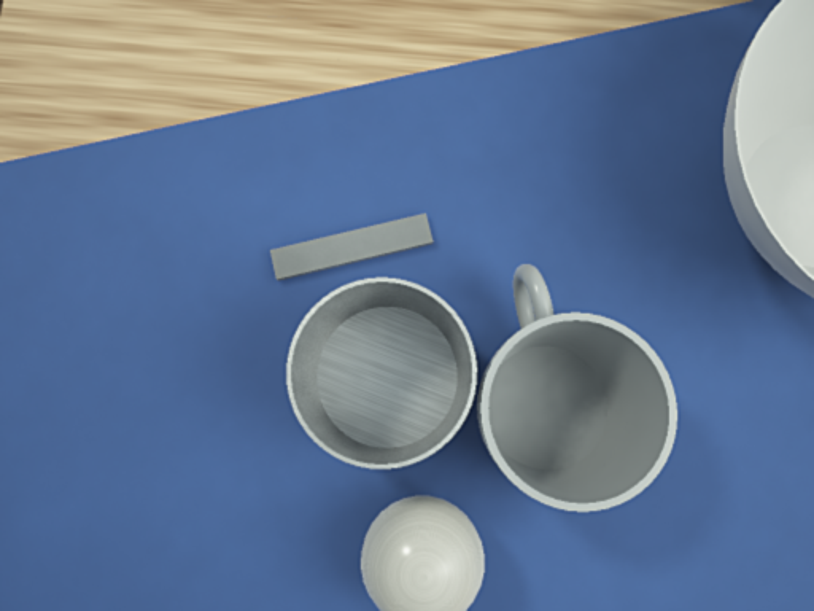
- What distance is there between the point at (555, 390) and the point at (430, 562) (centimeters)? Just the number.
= 13.2
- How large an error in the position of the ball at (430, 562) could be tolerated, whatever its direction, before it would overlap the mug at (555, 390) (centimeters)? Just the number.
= 3.3
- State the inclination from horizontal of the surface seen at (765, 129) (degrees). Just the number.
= 50
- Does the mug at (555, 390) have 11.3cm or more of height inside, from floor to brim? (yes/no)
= No.
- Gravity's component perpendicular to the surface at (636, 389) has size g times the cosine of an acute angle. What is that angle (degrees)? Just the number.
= 85
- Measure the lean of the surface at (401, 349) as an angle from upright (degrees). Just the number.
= 90
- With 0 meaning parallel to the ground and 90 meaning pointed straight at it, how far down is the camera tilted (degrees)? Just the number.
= 82
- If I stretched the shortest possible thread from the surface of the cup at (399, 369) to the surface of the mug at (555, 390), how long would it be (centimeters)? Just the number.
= 0.4
